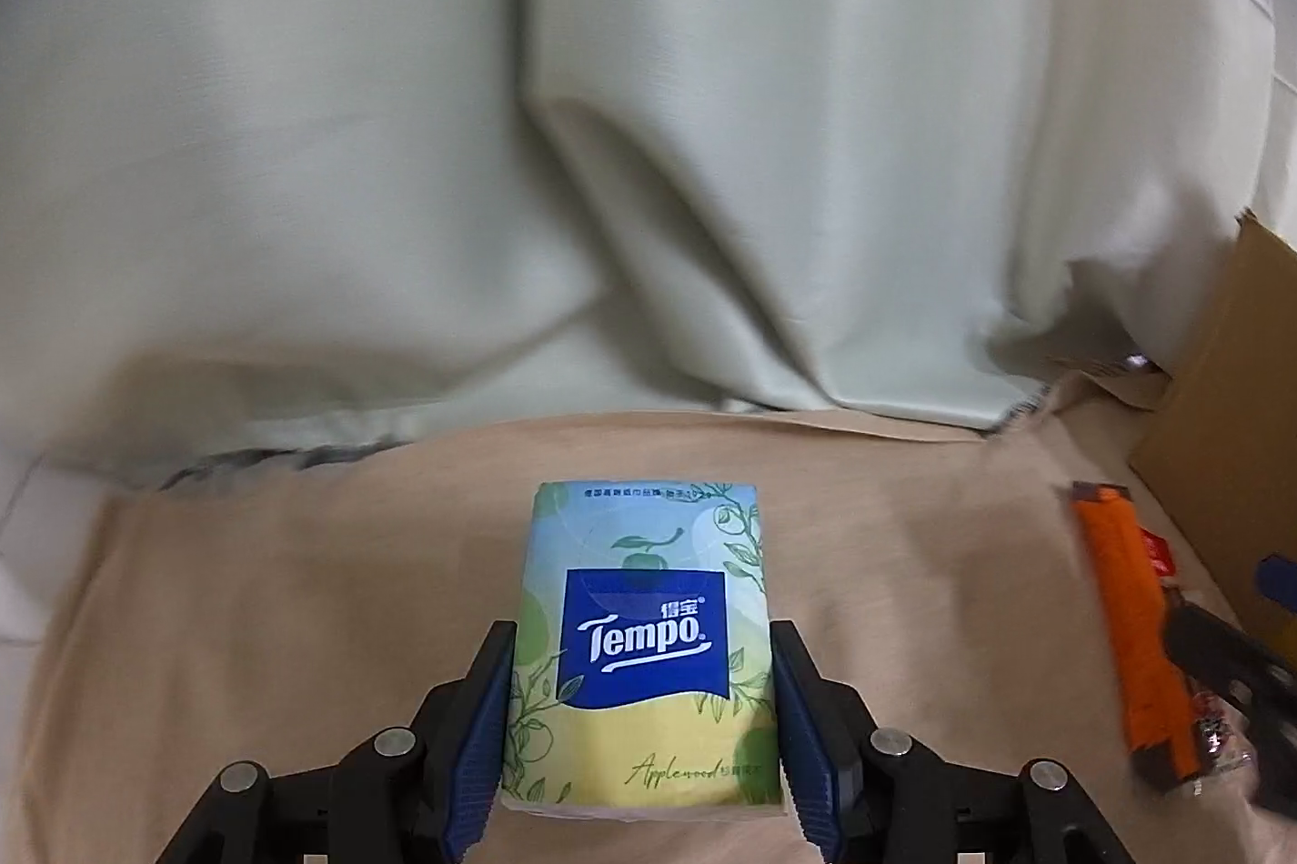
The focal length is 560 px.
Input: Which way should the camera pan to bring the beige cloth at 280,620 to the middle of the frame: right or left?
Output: Left.
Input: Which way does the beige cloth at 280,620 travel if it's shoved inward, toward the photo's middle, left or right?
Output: Right.
